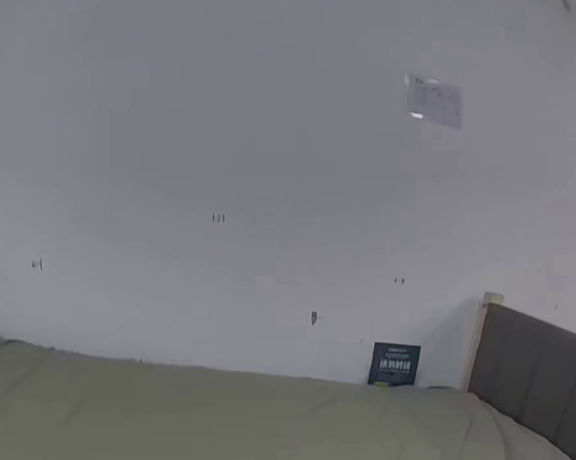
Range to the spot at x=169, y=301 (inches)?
44.6 inches
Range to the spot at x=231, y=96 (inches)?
46.0 inches
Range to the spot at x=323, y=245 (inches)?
46.5 inches
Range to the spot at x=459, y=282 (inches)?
47.7 inches
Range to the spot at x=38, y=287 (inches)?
43.2 inches
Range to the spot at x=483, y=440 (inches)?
27.8 inches
